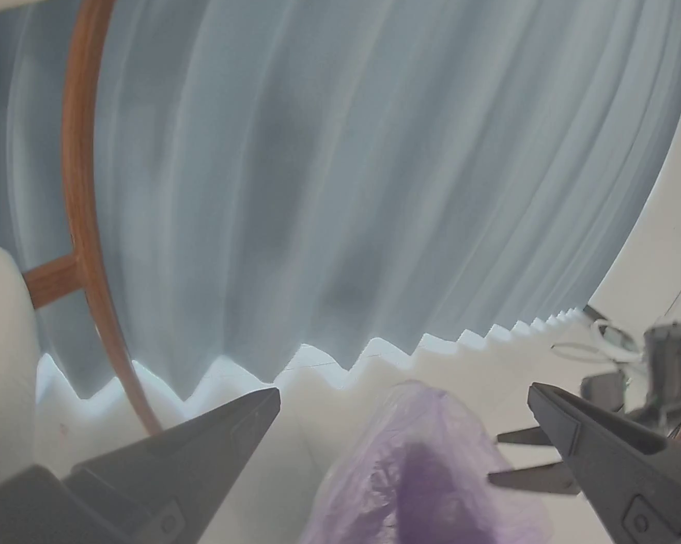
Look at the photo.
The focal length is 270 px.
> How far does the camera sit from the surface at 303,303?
535 millimeters
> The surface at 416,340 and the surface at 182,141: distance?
704 millimeters
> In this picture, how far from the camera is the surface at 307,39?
286 millimeters
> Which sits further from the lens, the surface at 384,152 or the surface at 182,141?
The surface at 384,152
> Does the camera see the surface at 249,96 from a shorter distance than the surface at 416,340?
Yes
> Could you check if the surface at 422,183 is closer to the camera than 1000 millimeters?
Yes
